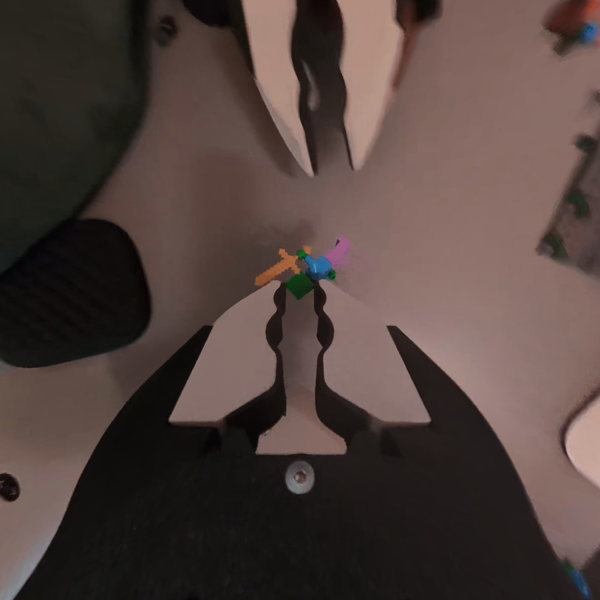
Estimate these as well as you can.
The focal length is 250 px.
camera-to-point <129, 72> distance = 0.216 m
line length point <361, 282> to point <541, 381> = 0.161 m
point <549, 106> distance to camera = 0.183 m
